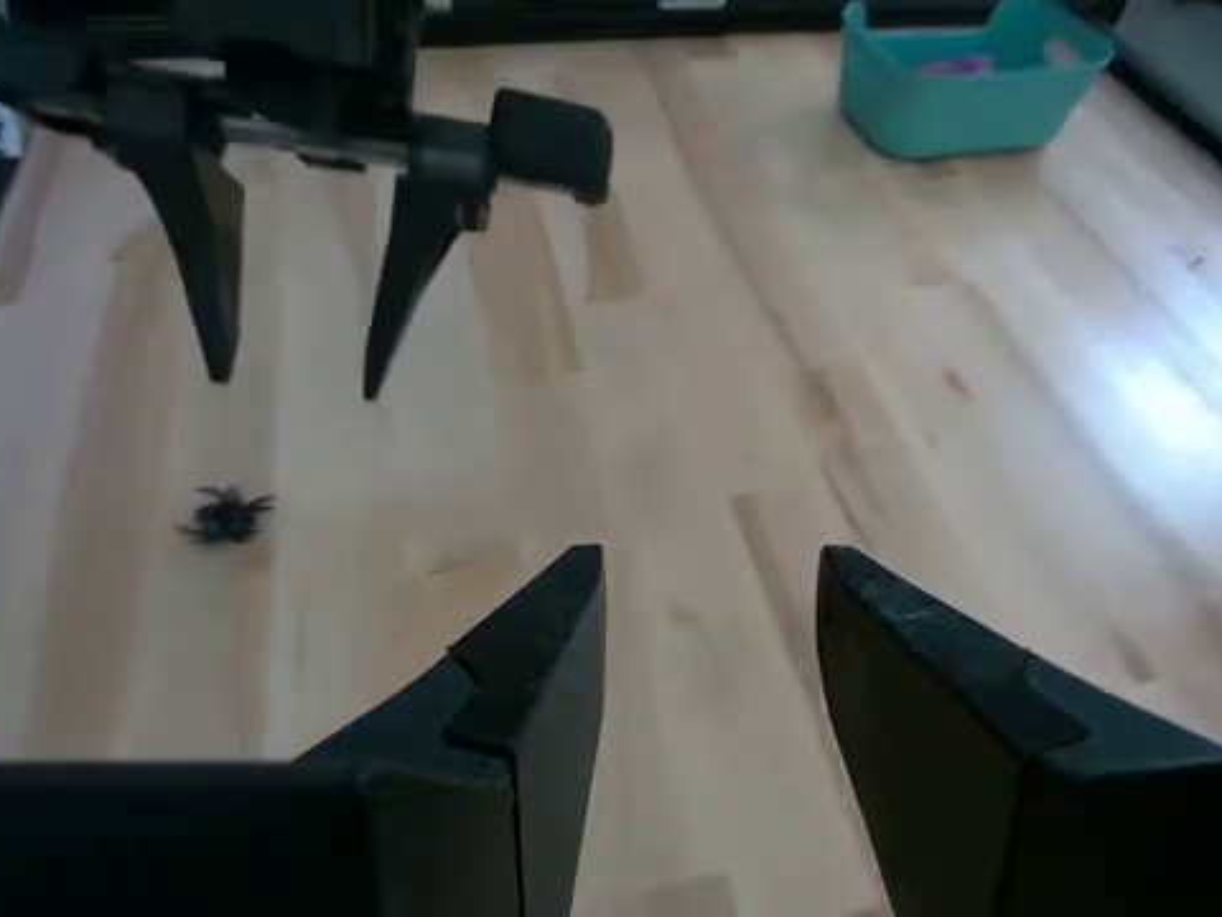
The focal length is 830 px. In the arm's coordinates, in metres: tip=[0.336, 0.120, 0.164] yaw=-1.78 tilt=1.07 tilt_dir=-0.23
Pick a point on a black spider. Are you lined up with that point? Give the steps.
Black spider: at (230, 518)
Going straight down, the gripper lands at: (661, 903)
Offset right in the picture ≈ -0.164 m
Offset up in the picture ≈ 0.129 m
Picture right, in the arm's axes = (cos(yaw), sin(yaw)) = (cos(-1.78), sin(-1.78)) = (-0.208, -0.978)
Picture up, in the arm's axes = (-sin(yaw), cos(yaw)) = (0.978, -0.208)
Move = offset right × picture right + offset up × picture up = -0.164 × (-0.208, -0.978) + 0.129 × (0.978, -0.208) = (0.160, 0.134) m
Goal = tip + move = (0.336, 0.120) + (0.160, 0.134) = (0.496, 0.254) m
Distance to move = √(0.160² + 0.134²) = 0.209 m
Lined up (within 0.02 m)? 0.209 ≥ 0.02, so no
